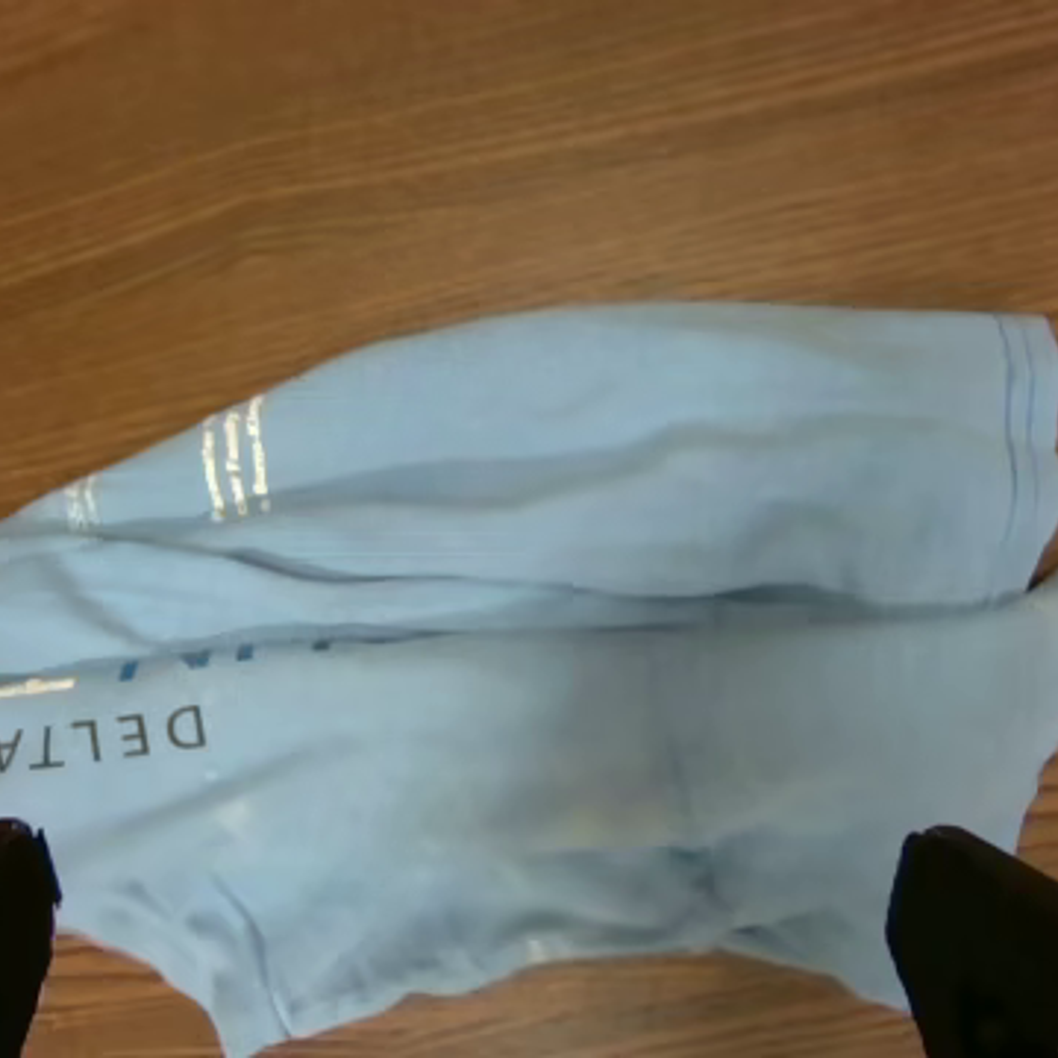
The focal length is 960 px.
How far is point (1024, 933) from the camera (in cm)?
7.4
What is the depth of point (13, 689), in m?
0.338
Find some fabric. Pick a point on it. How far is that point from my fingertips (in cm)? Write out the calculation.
Where the fingertips would meet: at (468, 875), depth ≈ 9.5 cm
Fabric: at (501, 665), depth ≈ 32.0 cm
Ahead = object depth - fingertip depth = 32.0 - 9.5 = 22.5 cm
Right of the fingertips ≈ 1.0 cm
Down from the fingertips ≈ 1.2 cm
Straight-line distance = √(ahead² + right² + down²) = √(22.5² + 1.0² + 1.2²) = 22.6 cm
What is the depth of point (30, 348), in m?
0.355
